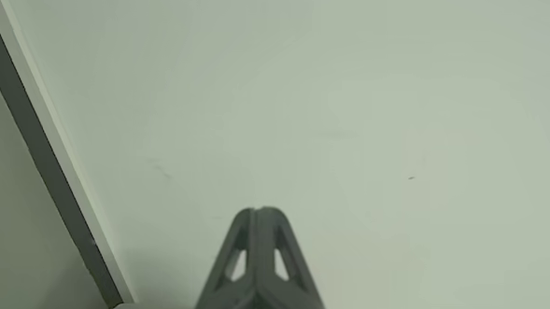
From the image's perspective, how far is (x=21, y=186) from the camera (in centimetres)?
71.0

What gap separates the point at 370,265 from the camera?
774 millimetres

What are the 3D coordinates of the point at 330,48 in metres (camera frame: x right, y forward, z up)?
(0.073, 0.623, 0.140)

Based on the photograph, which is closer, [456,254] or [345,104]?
[345,104]

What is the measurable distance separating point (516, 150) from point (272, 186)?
0.347 metres

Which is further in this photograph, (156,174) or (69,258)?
(69,258)

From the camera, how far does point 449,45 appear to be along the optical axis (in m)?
0.623

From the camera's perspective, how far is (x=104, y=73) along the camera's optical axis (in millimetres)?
633

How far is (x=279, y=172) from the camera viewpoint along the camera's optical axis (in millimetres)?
706

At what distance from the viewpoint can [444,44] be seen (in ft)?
2.040

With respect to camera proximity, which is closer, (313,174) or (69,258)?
(313,174)

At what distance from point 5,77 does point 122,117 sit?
0.567 feet

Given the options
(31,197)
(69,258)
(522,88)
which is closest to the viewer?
(522,88)

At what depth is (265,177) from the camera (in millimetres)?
711

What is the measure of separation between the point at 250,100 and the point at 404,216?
31.6 cm

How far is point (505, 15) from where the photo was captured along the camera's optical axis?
0.578m

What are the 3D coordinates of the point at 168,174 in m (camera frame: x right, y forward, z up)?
(-0.167, 0.706, -0.031)

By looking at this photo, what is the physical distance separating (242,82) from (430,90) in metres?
0.262

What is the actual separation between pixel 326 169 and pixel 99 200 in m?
0.371

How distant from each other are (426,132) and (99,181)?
506mm

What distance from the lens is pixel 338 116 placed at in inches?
26.19

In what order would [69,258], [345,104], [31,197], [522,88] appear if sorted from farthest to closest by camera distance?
[69,258], [31,197], [345,104], [522,88]

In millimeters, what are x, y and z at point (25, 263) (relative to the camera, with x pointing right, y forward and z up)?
(-405, 697, -176)
